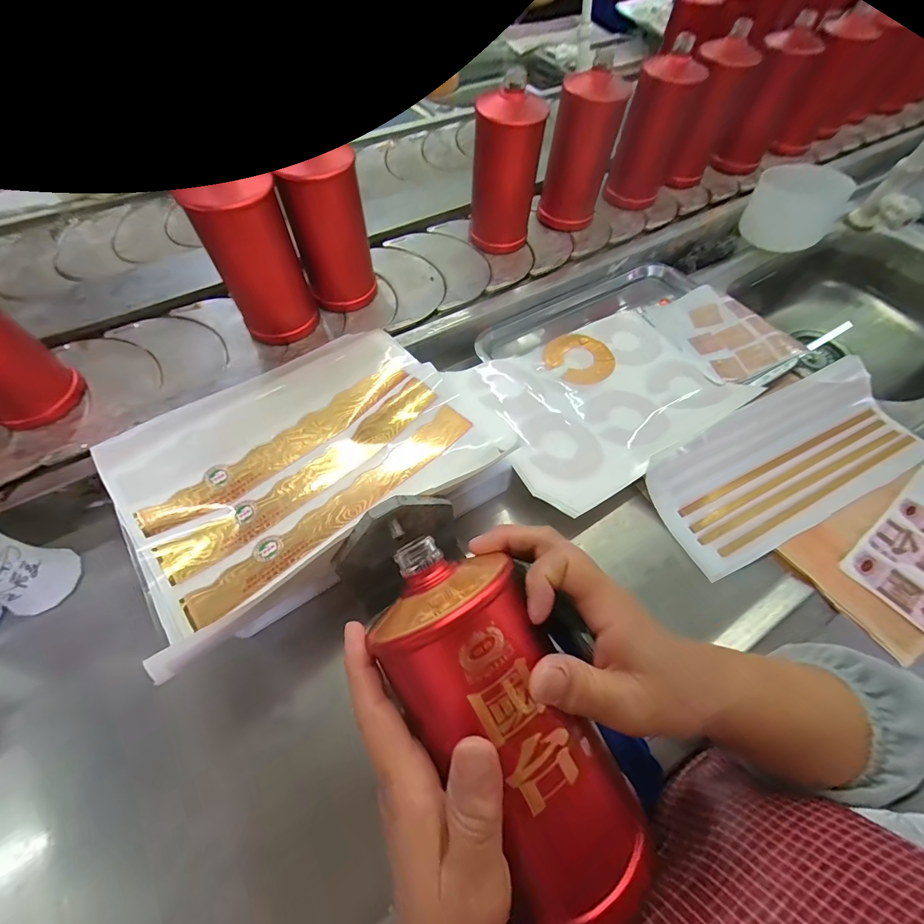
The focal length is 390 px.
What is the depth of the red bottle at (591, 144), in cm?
56.9
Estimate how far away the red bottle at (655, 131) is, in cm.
61.0
